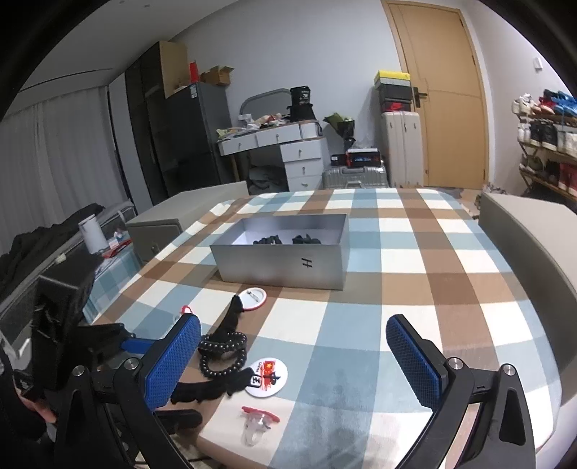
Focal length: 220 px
Prompt: Which is the more distant of the spot at <414, 186> and the spot at <327, 135>? Tell me briefly.
Response: The spot at <327, 135>, it's more distant.

Prompt: In this picture, how far from the camera is the spot at <233, 124>, in feet? Tell me briefly.
Response: Roughly 7.1 feet.

Prompt: The spot at <350, 412> closer than the spot at <400, 138>?
Response: yes

Prompt: Let me know the depth of the spot at <187, 150>. Give it in feet. Tell me briefly.
Response: Estimated at 6.4 feet.

Prompt: What is the depth value of the spot at <208, 198>, in feet? Tell me briefly.
Response: The depth is 2.2 feet.

Prompt: The spot at <414, 186> to the spot at <350, 412>, how far, in feet? Tell me briefly.
Response: The distance is about 5.6 feet.

